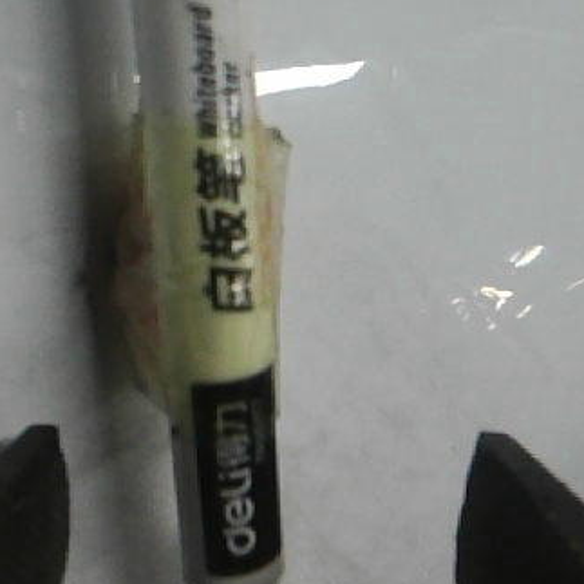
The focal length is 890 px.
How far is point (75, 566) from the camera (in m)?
0.125
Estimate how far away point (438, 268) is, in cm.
15.7
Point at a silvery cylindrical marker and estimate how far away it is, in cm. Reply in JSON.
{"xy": [205, 140], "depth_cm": 10.0}
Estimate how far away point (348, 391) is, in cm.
14.7
